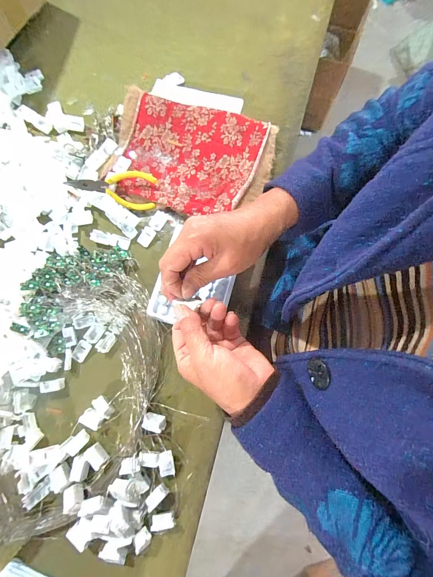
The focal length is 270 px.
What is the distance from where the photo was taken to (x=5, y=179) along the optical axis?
0.414 meters

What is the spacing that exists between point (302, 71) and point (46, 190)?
458mm

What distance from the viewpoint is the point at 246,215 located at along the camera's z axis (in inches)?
10.54

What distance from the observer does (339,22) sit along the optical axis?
1114 mm

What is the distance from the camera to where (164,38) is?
19.06 inches

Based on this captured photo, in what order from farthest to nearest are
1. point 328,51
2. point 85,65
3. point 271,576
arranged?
point 328,51, point 271,576, point 85,65

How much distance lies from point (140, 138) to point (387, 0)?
1884 mm

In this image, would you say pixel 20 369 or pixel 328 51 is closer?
pixel 20 369

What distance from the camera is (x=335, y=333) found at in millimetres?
275

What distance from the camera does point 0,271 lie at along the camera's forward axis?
0.378 m

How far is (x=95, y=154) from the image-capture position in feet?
1.367

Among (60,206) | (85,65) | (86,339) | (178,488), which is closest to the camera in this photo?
(178,488)

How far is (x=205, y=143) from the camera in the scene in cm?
40.8

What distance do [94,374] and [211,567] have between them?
0.948 m

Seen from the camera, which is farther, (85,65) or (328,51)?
(328,51)

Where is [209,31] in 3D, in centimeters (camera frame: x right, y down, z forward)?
(-1.3, -45.7, 48.8)

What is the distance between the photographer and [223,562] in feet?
2.909

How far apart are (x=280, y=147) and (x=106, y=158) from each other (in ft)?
0.892

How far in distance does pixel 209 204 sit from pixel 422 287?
0.932ft

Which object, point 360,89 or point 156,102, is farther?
point 360,89

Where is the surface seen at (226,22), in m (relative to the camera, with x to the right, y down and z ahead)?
(0.017, -0.475, 0.490)

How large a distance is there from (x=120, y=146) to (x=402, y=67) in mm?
1543

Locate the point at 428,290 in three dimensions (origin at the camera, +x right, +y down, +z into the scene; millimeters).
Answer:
(149, 2, 192)
